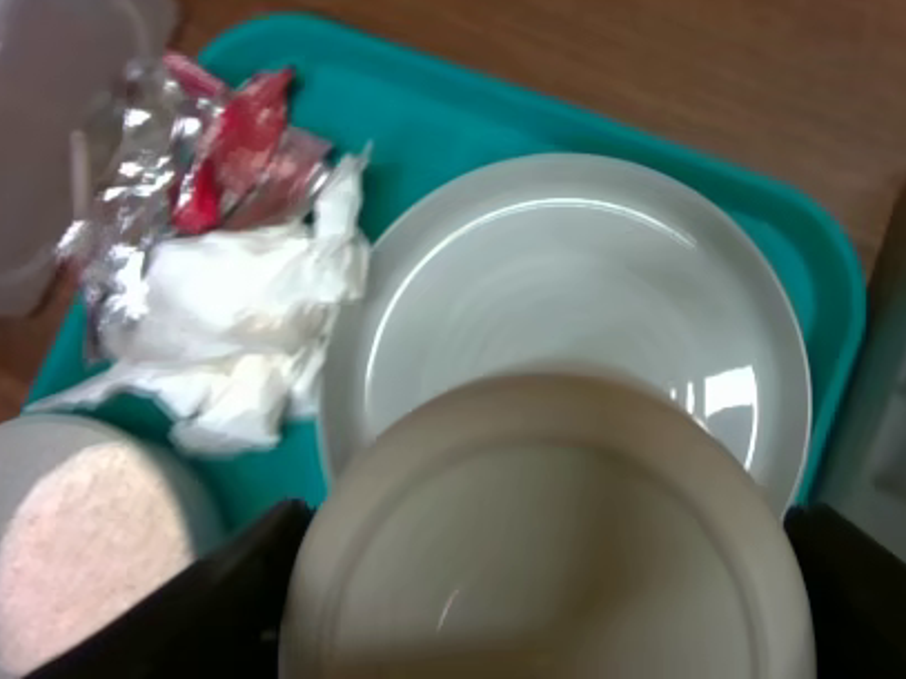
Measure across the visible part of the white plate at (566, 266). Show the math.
True size ≈ 17.5 cm
Edges: (352, 309), (801, 340)
Size in the image = sqrt((801 - 352)^2 + (340 - 309)^2) = 450 px
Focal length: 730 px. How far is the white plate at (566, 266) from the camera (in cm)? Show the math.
Depth = focal length * true size / size in the image = 730 * 17.5 / 450 = 28.4 cm
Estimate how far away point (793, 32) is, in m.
0.314
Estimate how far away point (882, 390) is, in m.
0.243
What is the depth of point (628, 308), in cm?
29.5
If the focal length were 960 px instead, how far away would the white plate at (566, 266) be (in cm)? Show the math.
Depth = focal length * true size / size in the image = 960 * 17.5 / 450 = 37.3 cm
